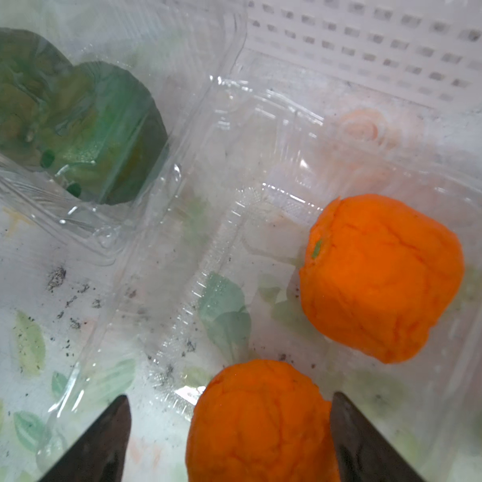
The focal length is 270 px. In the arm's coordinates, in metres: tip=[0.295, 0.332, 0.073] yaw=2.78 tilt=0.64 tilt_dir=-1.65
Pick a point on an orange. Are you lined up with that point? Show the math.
Orange: pixel (381, 273)
Going straight down, the gripper lands at: (234, 396)
Offset right in the picture ≈ 0.058 m
Offset up in the picture ≈ 0.043 m
Picture right, in the arm's axes = (cos(yaw), sin(yaw)) = (cos(2.78), sin(2.78)) = (-0.935, 0.354)
Picture up, in the arm's axes = (-sin(yaw), cos(yaw)) = (-0.354, -0.935)
Move = offset right × picture right + offset up × picture up = 0.058 × (-0.935, 0.354) + 0.043 × (-0.354, -0.935) = (-0.069, -0.020) m
New position = tip + move = (0.295, 0.332) + (-0.069, -0.020) = (0.226, 0.312) m
Distance to move = √((-0.069)² + (-0.020)²) = 0.072 m
Lined up (within 0.02 m)? 0.072 ≥ 0.02, so no
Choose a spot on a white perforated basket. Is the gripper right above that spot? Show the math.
White perforated basket: pixel (437, 52)
Going straight down, the gripper lands at: (234, 396)
Offset right in the picture ≈ 0.084 m
Offset up in the picture ≈ 0.128 m
Picture right, in the arm's axes = (cos(yaw), sin(yaw)) = (cos(2.78), sin(2.78)) = (-0.935, 0.354)
Picture up, in the arm's axes = (-sin(yaw), cos(yaw)) = (-0.354, -0.935)
Move = offset right × picture right + offset up × picture up = 0.084 × (-0.935, 0.354) + 0.128 × (-0.354, -0.935) = (-0.124, -0.090) m
New position = tip + move = (0.295, 0.332) + (-0.124, -0.090) = (0.171, 0.242) m
Distance to move = √((-0.124)² + (-0.090)²) = 0.153 m
Lined up (within 0.02 m)? 0.153 ≥ 0.02, so no
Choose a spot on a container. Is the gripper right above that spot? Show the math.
Container: pixel (274, 163)
Going straight down, the gripper lands at: (234, 396)
Offset right in the picture ≈ 0.015 m
Offset up in the picture ≈ 0.112 m
Picture right, in the arm's axes = (cos(yaw), sin(yaw)) = (cos(2.78), sin(2.78)) = (-0.935, 0.354)
Picture up, in the arm's axes = (-sin(yaw), cos(yaw)) = (-0.354, -0.935)
Move = offset right × picture right + offset up × picture up = 0.015 × (-0.935, 0.354) + 0.112 × (-0.354, -0.935) = (-0.054, -0.099) m
New position = tip + move = (0.295, 0.332) + (-0.054, -0.099) = (0.241, 0.233) m
Distance to move = √((-0.054)² + (-0.099)²) = 0.113 m
Lined up (within 0.02 m)? 0.113 ≥ 0.02, so no
